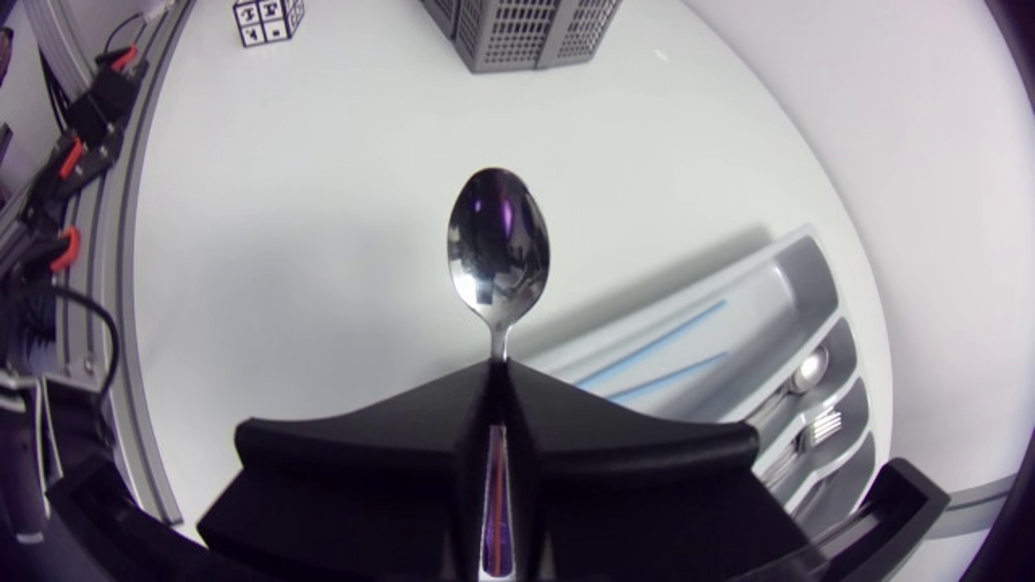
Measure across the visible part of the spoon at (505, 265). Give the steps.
Physical size ≈ 2.7 cm
Opposite edges: (450, 265), (547, 265)
Apparent size = 547 − 450 = 97 px
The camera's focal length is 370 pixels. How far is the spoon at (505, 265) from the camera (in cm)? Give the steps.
Depth = focal length × physical size / apparent size = 370 × 2.7 / 97 = 10.3 cm
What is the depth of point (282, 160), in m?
0.236
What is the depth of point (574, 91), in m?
0.323
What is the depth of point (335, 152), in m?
0.247
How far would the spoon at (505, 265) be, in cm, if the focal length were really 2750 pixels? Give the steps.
Depth = focal length × physical size / apparent size = 2750 × 2.7 / 97 = 76.5 cm
